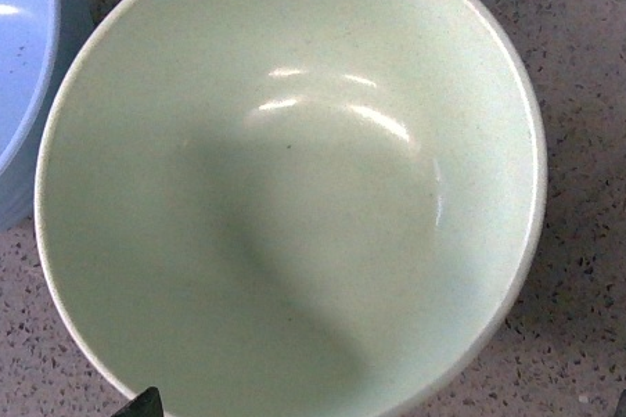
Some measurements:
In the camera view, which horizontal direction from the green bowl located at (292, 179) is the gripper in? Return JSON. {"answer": "right"}
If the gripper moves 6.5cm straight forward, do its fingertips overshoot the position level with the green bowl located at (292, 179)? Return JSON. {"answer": false}
